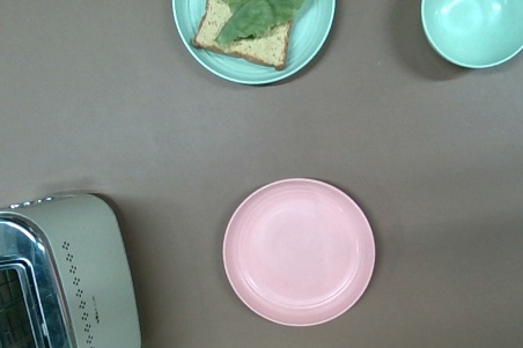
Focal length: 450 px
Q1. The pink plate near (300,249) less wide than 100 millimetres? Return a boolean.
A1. False

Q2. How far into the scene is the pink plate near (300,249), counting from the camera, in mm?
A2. 608 millimetres.

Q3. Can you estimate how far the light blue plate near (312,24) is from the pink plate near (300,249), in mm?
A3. 288 millimetres.

